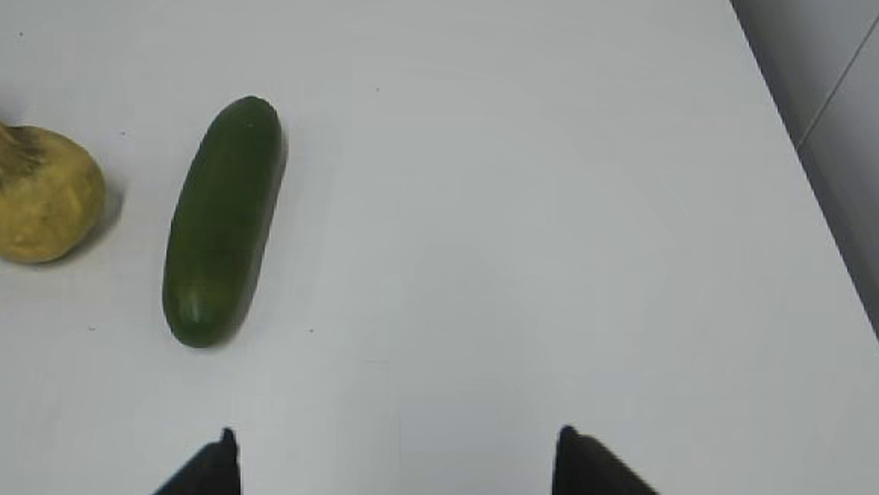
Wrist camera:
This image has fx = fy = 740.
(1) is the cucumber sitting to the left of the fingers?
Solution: Yes.
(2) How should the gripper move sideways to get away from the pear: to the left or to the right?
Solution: Right.
